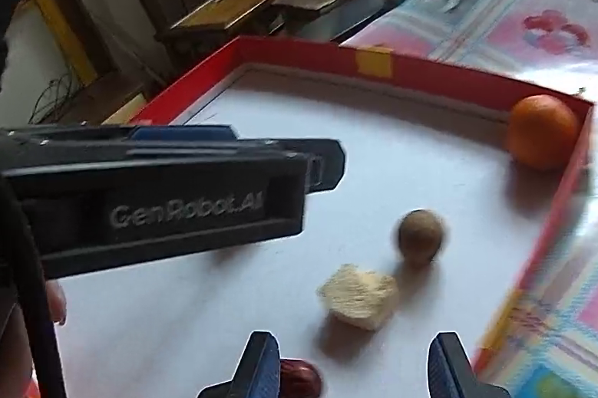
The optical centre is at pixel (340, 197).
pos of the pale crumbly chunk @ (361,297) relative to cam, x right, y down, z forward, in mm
[6, 26, 174]
